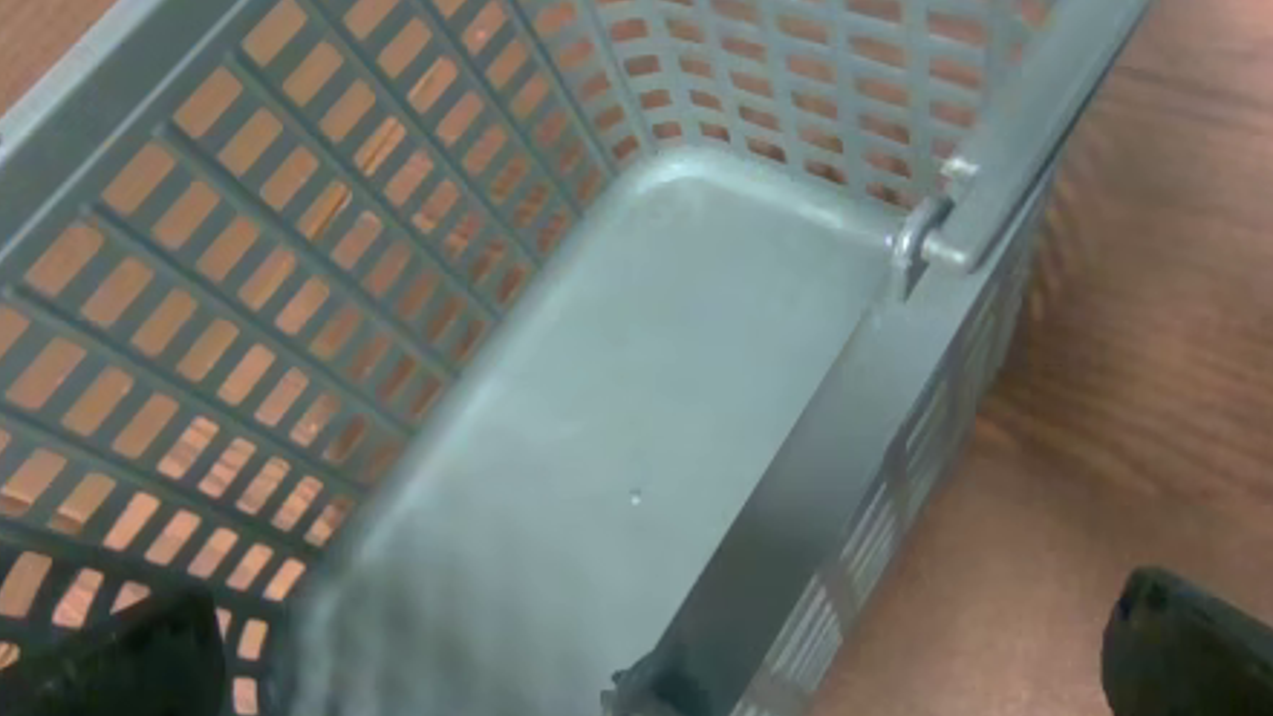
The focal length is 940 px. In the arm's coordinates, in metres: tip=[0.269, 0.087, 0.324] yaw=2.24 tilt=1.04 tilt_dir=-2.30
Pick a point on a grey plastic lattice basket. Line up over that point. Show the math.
Grey plastic lattice basket: at (443, 304)
Spot straight below the gripper: (764, 706)
Gap right in the picture ≈ -0.182 m
Gap up in the picture ≈ 0.209 m
Picture right, in the arm's axes = (cos(yaw), sin(yaw)) = (cos(2.24), sin(2.24)) = (-0.620, 0.784)
Picture up, in the arm's axes = (-sin(yaw), cos(yaw)) = (-0.784, -0.620)
Move = gap right × picture right + gap up × picture up = -0.182 × (-0.620, 0.784) + 0.209 × (-0.784, -0.620) = (-0.051, -0.272) m
Goal = tip + move = (0.269, 0.087) + (-0.051, -0.272) = (0.218, -0.185) m
Distance to move = √((-0.051)² + (-0.272)²) = 0.277 m
Lined up before moving (within 0.02 m)? 0.277 ≥ 0.02, so no
